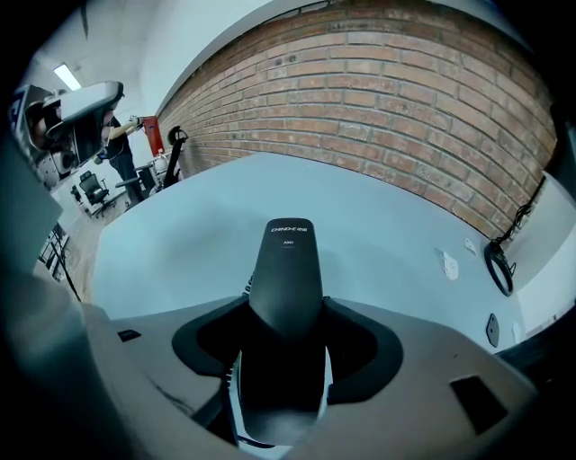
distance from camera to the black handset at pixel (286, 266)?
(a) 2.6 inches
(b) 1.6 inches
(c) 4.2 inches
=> c
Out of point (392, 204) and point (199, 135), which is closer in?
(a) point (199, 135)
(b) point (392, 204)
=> b
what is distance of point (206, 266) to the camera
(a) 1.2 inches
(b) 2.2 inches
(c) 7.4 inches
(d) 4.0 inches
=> c
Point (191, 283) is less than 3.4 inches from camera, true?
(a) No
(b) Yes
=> a
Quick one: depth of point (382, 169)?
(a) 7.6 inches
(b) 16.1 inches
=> b
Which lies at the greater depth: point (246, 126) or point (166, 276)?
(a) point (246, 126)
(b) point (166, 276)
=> a
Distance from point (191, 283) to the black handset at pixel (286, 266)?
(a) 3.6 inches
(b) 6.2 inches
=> b
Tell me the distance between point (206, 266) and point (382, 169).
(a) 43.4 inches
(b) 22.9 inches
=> b
